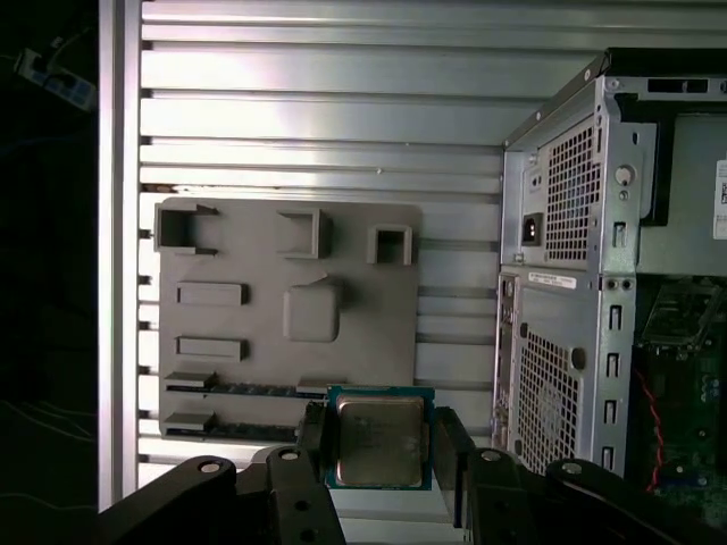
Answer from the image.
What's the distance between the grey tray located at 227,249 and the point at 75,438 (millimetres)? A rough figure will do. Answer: 1253
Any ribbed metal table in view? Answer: yep
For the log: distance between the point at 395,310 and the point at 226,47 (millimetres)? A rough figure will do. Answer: 263
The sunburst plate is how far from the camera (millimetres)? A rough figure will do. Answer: no sunburst plate in this image
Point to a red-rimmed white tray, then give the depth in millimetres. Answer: can't see any red-rimmed white tray
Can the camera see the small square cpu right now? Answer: yep
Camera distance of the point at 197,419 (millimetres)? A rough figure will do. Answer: 373
